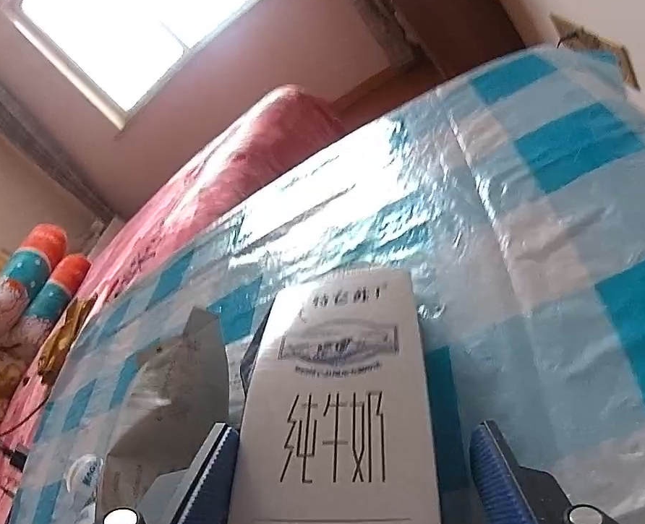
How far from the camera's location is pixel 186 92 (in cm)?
260.4

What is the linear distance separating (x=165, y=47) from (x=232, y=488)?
2999 mm

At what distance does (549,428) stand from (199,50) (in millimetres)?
2816

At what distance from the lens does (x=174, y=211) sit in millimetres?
1225

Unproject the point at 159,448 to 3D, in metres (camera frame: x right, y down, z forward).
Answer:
(-0.059, 0.064, 0.140)

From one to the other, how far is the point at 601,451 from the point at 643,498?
0.062 feet

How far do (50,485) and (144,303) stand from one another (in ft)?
0.672

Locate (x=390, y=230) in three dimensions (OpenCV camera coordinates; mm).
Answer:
(35, -17, 231)

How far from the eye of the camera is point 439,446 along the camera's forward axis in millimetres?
129

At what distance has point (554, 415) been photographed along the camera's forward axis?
11.1 centimetres

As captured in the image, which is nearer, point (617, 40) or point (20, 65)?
point (617, 40)

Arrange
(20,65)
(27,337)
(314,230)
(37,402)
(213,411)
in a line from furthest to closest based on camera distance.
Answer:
(20,65) > (27,337) > (37,402) > (314,230) > (213,411)

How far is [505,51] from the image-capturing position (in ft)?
4.362

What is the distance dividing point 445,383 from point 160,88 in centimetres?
292.3

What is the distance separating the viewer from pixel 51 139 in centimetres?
275.1

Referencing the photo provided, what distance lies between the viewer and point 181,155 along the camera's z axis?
112.53 inches

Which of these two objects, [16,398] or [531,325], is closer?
[531,325]

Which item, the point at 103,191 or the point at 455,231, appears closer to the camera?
the point at 455,231

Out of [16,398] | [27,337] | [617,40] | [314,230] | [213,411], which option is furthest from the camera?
[27,337]

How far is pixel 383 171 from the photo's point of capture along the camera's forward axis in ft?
0.927

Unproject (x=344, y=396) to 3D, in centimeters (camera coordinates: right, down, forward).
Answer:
(0.6, 3.8, 12.3)

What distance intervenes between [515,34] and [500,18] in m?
0.081

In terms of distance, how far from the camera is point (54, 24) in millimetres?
2363
